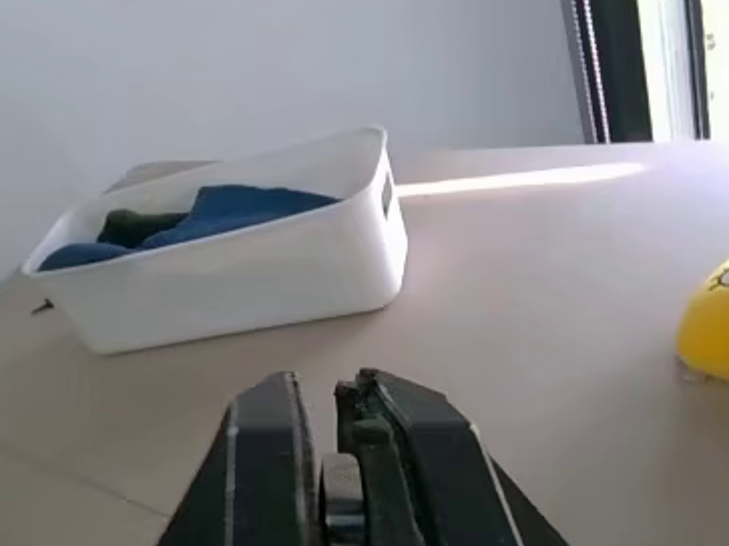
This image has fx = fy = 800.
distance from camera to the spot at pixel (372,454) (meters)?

0.075 meters

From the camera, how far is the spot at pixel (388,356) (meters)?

0.460 meters

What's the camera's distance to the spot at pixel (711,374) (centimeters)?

36.5 centimeters

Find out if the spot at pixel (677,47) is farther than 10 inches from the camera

yes

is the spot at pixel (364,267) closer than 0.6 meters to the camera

yes

